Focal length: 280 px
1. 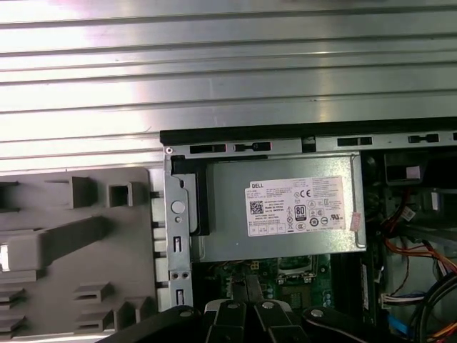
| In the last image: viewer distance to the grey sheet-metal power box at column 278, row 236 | 22.0 centimetres. |
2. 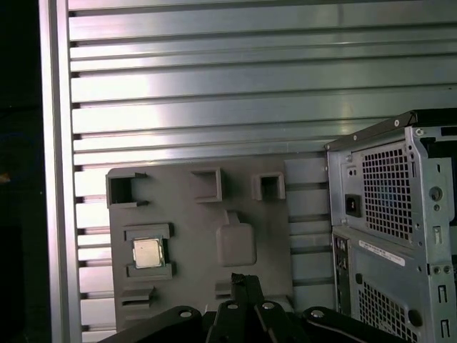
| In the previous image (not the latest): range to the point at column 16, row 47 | 37.9 centimetres. |
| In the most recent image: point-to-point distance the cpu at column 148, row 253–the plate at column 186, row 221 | 5.7 centimetres. |
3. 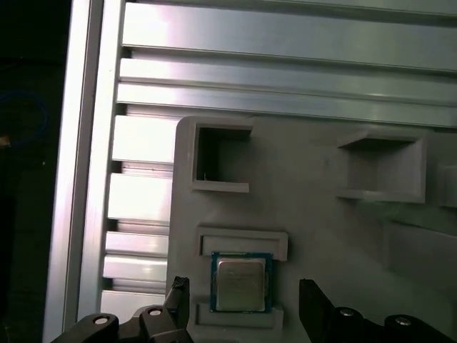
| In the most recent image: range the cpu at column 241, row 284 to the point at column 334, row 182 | 8.9 centimetres. |
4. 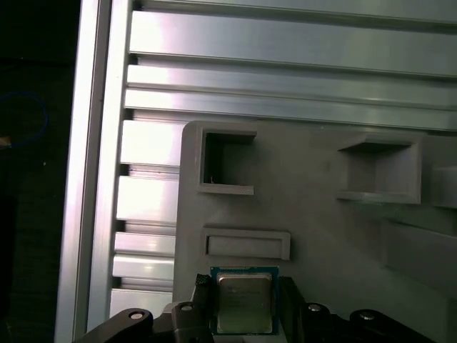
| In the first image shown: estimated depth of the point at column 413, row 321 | 30.8 centimetres. |
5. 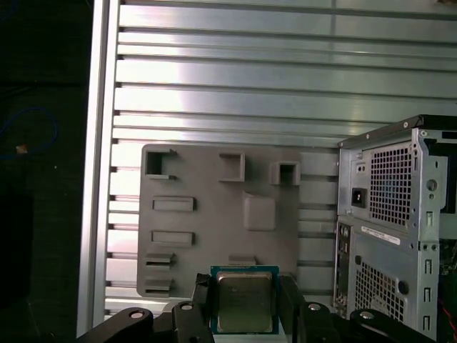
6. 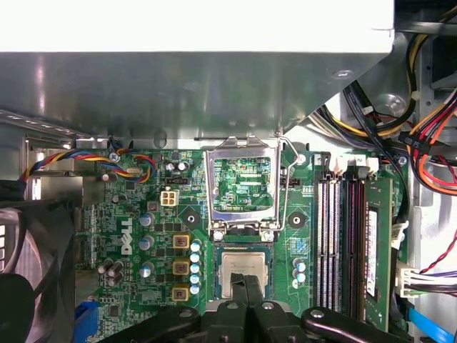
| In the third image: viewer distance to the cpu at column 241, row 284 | 17.1 centimetres. |
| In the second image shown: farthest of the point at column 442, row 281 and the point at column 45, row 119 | The point at column 45, row 119. |
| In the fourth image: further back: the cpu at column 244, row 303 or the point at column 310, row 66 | The point at column 310, row 66. |
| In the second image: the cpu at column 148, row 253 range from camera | 33.1 centimetres. |
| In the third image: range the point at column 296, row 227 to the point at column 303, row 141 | 5.6 centimetres. |
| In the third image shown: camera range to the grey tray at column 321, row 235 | 18.6 centimetres. |
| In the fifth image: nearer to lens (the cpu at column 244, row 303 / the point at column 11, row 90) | The cpu at column 244, row 303. |
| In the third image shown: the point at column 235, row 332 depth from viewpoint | 17.8 centimetres. |
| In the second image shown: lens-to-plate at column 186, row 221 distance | 34.7 centimetres. |
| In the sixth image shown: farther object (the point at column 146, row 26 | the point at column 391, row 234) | The point at column 391, row 234. |
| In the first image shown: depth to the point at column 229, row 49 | 38.6 centimetres. |
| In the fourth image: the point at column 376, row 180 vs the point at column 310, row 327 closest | The point at column 310, row 327. |
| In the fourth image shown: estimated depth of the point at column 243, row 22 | 20.3 centimetres. |
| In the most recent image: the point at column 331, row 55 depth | 6.2 centimetres. |
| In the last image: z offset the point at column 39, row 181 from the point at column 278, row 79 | 9.3 centimetres. |
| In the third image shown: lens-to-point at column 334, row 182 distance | 18.7 centimetres. |
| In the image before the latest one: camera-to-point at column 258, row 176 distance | 38.8 centimetres. |
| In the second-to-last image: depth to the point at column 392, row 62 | 39.9 centimetres. |
